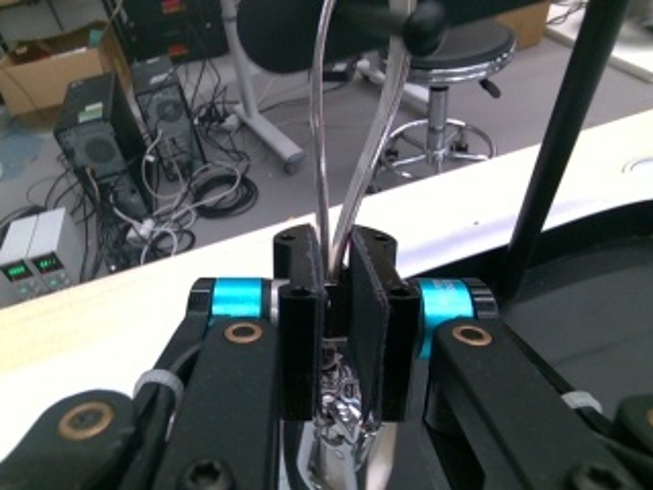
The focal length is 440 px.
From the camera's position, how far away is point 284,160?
1.57 m

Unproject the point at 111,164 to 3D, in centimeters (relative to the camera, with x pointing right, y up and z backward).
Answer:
(-66.2, 24.8, -130.4)

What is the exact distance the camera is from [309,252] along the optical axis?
93 millimetres

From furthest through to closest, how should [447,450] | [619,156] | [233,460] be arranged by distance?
1. [619,156]
2. [447,450]
3. [233,460]

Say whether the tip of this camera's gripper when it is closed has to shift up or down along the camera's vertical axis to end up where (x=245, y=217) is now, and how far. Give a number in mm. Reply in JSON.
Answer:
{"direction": "up", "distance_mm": 97}

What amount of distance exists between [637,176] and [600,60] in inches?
8.41

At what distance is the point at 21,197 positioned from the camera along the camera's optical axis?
5.575 feet

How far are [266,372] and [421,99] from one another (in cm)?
182.9

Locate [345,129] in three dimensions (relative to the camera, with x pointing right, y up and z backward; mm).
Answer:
(71, 451, -1745)

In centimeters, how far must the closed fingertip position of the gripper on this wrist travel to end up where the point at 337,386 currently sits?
3.0

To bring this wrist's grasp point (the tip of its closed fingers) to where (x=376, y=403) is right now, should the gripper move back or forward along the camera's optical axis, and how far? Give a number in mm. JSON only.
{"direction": "back", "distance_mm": 26}

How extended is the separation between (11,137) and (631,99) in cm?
276.7

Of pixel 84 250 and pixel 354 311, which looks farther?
pixel 84 250

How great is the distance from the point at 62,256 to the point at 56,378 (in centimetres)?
110.8

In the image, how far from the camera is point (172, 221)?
143.2 cm

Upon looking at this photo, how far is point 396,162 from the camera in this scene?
147.6 cm

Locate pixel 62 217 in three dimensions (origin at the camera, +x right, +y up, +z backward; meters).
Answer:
(-0.793, 0.083, -1.258)

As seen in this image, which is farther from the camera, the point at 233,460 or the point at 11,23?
the point at 11,23

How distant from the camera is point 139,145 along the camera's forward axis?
1511 millimetres

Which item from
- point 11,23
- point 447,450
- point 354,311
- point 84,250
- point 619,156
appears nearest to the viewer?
point 447,450

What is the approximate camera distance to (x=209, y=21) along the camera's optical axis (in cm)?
234.4

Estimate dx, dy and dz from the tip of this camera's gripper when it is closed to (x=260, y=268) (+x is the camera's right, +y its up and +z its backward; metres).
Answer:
(-0.050, -0.010, -0.214)

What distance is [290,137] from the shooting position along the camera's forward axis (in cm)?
175.4

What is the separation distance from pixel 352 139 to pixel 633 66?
1188 millimetres

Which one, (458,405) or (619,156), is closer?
(458,405)

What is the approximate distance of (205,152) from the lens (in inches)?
67.66

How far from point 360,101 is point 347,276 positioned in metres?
1.92
